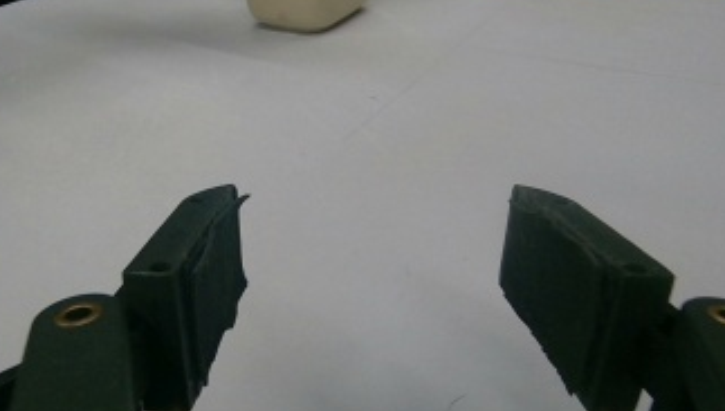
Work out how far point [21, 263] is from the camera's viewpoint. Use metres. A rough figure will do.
0.19 metres
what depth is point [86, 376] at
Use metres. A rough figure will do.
0.06 metres
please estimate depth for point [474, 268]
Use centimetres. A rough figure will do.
18 centimetres
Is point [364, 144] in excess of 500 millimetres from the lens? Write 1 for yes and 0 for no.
0
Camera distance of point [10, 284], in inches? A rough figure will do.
7 inches
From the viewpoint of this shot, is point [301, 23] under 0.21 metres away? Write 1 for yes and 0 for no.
0
